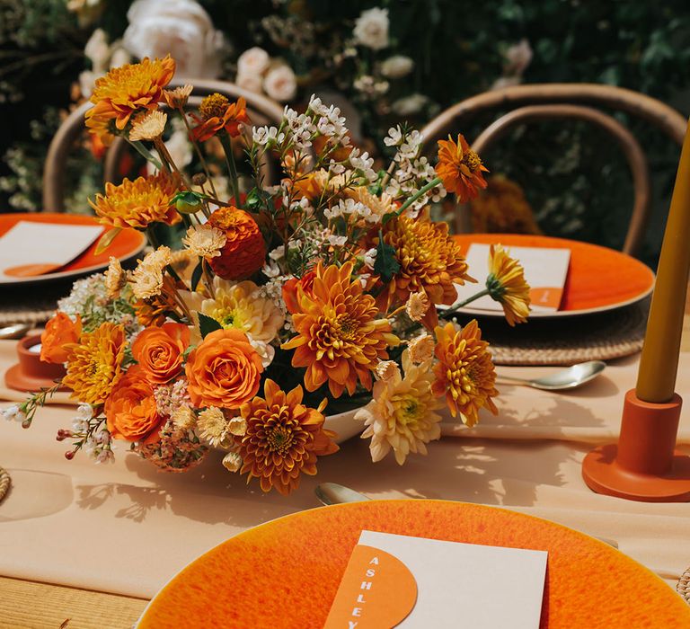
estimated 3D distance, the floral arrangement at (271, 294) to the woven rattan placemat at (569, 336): 39.8 centimeters
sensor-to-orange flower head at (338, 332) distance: 89.1 centimeters
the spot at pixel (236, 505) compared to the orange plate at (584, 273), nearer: the spot at pixel (236, 505)
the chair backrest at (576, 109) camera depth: 175.7 centimeters
